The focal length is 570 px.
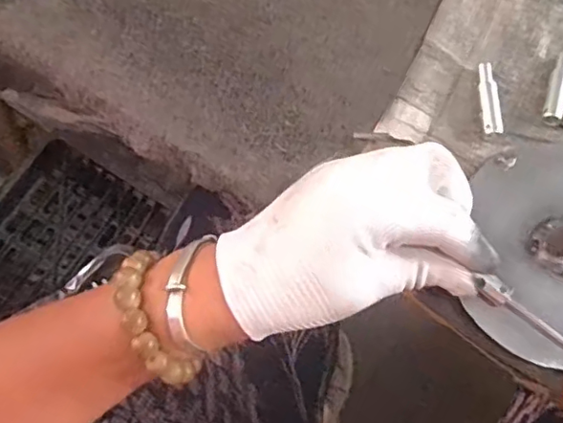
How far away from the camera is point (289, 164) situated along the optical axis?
345mm

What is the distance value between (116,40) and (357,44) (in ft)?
0.52

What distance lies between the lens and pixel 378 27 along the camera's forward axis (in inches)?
14.71

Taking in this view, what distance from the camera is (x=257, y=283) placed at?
0.888ft

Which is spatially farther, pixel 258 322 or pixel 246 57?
pixel 246 57

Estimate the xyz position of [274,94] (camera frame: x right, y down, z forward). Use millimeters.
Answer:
(-2, -74, 365)

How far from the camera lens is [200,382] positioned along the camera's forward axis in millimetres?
438

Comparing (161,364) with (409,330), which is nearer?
(161,364)

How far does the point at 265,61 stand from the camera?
375 mm

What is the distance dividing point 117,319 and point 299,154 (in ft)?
0.46

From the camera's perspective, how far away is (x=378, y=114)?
35.0cm

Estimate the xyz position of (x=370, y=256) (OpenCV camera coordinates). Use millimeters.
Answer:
(44, 21, 270)

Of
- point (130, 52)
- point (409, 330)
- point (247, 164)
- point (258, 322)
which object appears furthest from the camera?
point (409, 330)

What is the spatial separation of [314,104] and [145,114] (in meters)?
0.11

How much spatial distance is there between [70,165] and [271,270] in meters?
0.55

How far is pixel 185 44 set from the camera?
38.6 cm

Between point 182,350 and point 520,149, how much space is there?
0.22 metres

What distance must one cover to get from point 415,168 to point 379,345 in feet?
2.18

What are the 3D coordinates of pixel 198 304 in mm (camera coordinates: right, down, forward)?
(-37, 44, 279)

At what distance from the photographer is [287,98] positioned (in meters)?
0.36

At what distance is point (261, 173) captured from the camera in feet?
1.13

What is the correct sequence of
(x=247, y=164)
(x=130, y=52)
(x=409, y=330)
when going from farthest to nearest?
(x=409, y=330) → (x=130, y=52) → (x=247, y=164)
